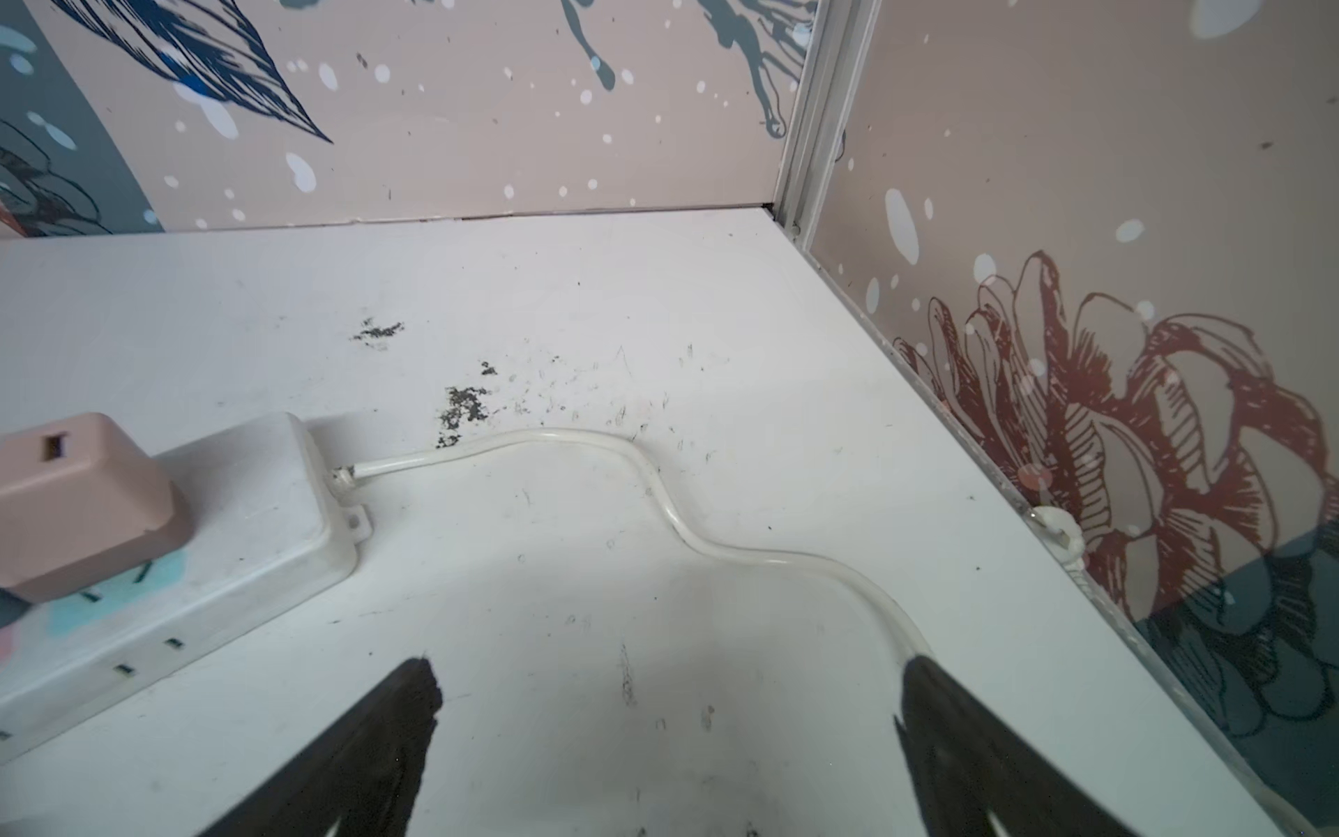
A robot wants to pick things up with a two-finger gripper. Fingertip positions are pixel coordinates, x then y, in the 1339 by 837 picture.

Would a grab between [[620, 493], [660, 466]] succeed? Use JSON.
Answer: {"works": true}

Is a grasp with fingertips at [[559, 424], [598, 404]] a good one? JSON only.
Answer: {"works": false, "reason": "misses"}

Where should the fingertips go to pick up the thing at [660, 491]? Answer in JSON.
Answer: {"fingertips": [[612, 483], [658, 455]]}

